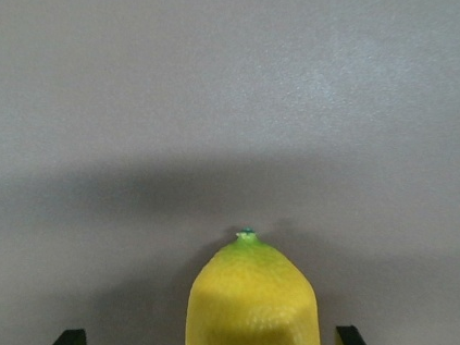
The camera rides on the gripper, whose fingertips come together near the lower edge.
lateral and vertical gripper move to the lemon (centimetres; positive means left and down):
(-1.6, -0.4)
